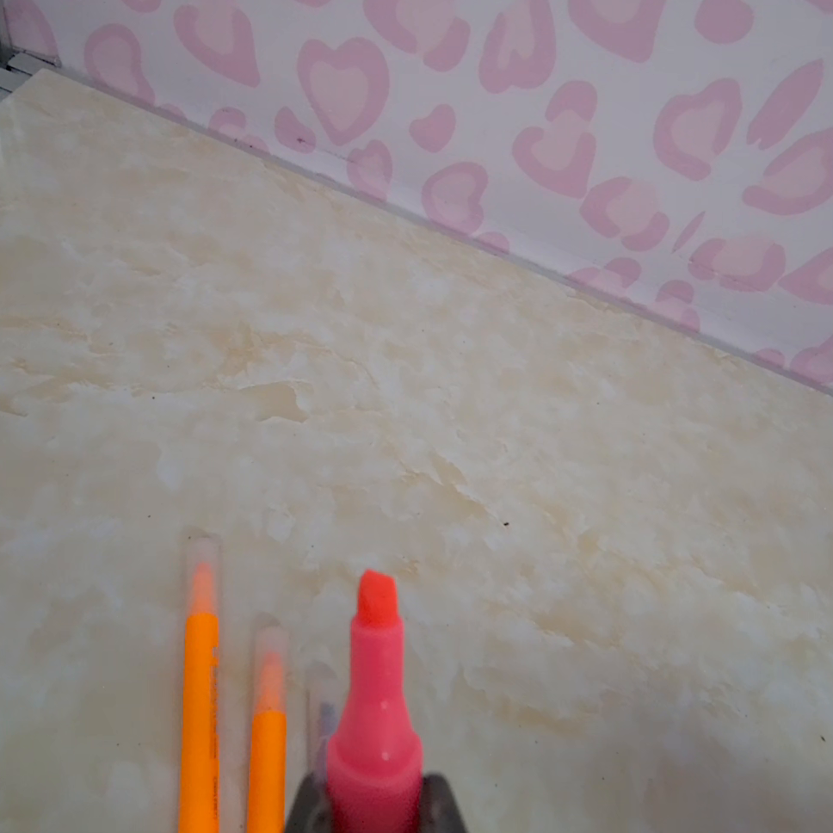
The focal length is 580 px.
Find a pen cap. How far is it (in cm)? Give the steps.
Location: (205, 546)
Endpoints: (202, 536), (202, 613)
Size in the image = 613 - 536 = 77 px
True size ≈ 4.0 cm
Depth = focal length · true size / size in the image = 580 · 4.0 / 77 = 30.1 cm
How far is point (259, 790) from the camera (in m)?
0.237
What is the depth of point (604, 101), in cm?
42.9
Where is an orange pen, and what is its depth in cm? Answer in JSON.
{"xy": [199, 722], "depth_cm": 24.2}
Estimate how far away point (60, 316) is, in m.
0.344
